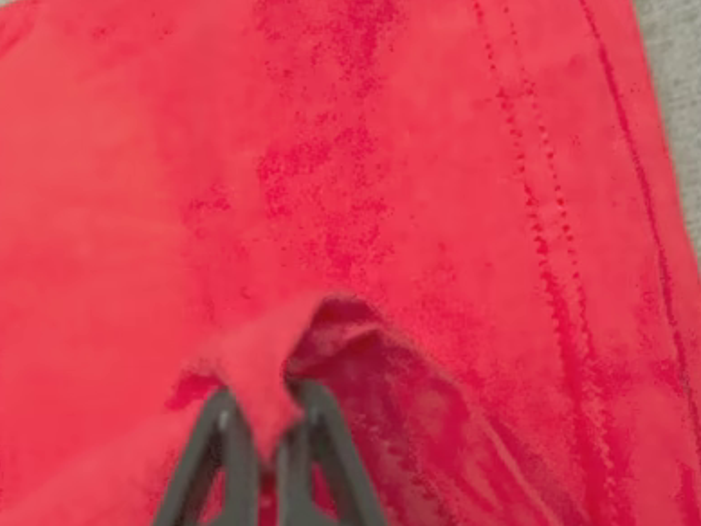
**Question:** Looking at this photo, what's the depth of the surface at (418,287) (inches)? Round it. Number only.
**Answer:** 6

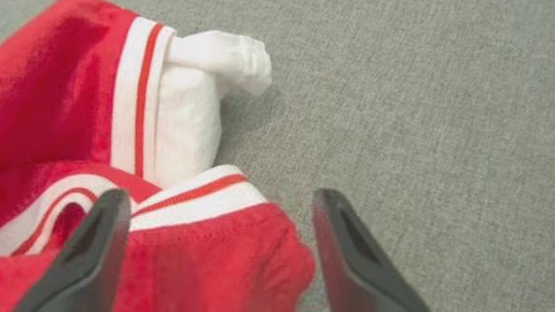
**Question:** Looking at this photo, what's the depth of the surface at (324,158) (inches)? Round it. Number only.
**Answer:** 8

